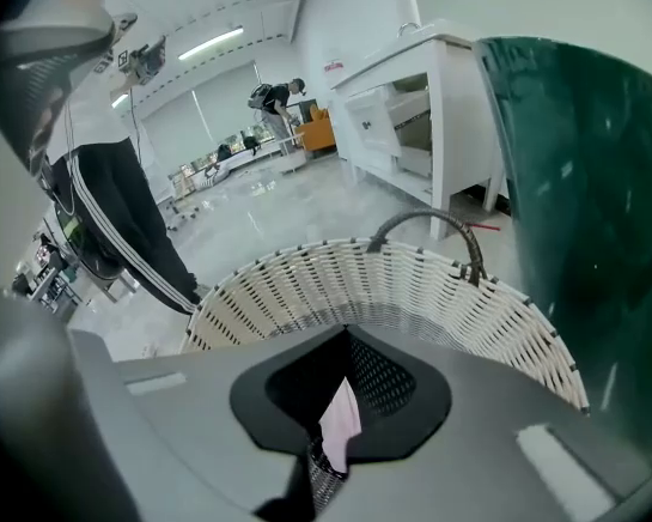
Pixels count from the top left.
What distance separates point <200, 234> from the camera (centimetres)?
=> about 162.3 centimetres
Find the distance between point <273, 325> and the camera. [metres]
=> about 0.330 metres
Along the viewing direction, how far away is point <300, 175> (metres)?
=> about 2.045 metres
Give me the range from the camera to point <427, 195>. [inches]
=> about 24.9 inches
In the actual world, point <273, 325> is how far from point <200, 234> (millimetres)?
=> about 1768 millimetres
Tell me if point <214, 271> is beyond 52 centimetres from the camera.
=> yep
